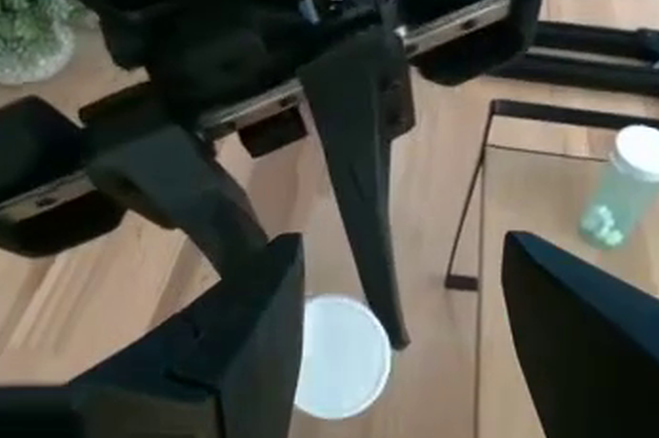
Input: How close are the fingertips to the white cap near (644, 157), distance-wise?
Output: ~19 cm.
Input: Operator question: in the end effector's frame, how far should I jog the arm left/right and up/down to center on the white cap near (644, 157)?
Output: Right 11 cm; down 4 cm.
